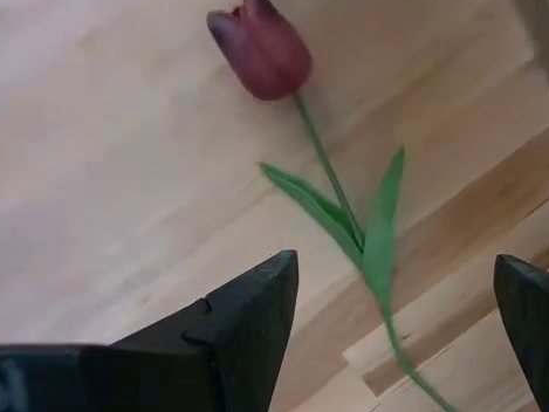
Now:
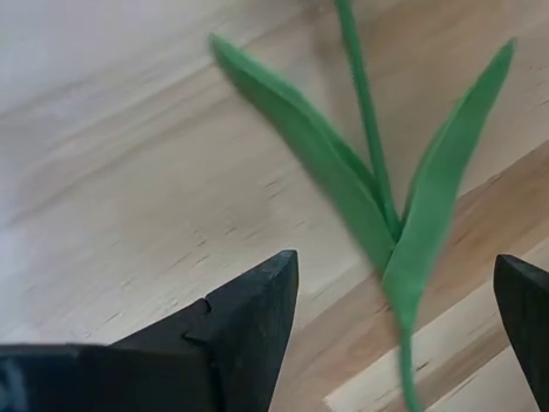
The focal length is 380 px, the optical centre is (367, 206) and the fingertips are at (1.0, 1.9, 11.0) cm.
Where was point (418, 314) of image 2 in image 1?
[392, 301]
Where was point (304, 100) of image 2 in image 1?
[308, 184]
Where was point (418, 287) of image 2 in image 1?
[385, 283]
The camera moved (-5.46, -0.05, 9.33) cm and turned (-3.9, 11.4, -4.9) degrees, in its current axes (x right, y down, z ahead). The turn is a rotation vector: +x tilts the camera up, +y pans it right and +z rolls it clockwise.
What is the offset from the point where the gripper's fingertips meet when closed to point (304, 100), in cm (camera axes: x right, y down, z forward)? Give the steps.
In image 1: (308, 184)
Lens distortion: small
With the camera's turn undone = (308, 184) rotated by (3.9, -11.4, 4.9) degrees = (230, 147)
Shift in x = 230 - 304 = -74 px
Pixels from centre = 230 - 367 = -137 px
Depth = (focal length * move right - pixels from centre * move ahead) / shift = (380 * (-5.46) - (-137) * 9.33) / (-74) = (-2074.8 - (-1278.21)) / (-74) = -796.59 / (-74) = 10.8 cm
Right of the camera = (x - centre x) * depth / focal length = (304 - 367) * 10.8 / 380 = -1.8 cm
Down from the camera = (y - centre y) * depth / focal length = (100 - 206) * 10.8 / 380 = -3.0 cm
Offset = (right, down, depth) - fingertips = (-1.8, -3.0, 10.8) - (1.0, 1.9, 11.0) = (-2.8, -4.9, -0.2) cm
Between the fingers? no
